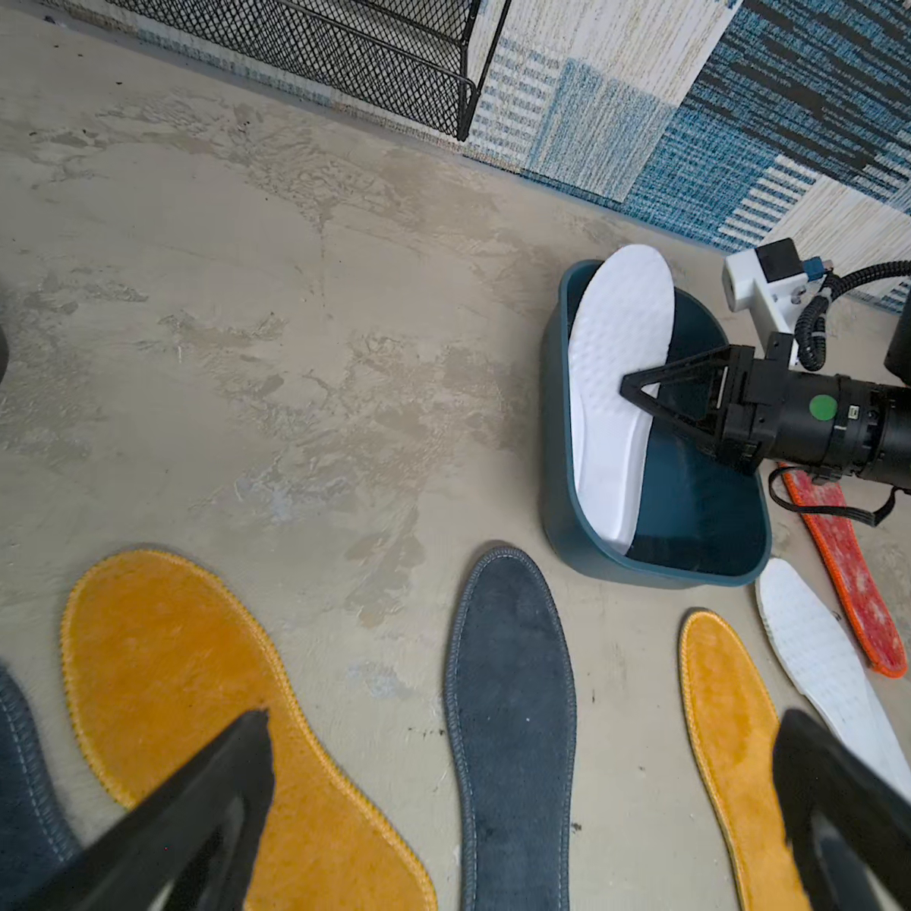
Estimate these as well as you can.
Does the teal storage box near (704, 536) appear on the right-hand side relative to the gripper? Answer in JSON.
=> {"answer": true}
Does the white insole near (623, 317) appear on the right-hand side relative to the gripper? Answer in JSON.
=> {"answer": true}
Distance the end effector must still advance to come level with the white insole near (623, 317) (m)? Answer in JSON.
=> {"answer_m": 0.336}
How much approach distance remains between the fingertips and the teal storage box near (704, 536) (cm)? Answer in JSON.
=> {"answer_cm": 26.8}
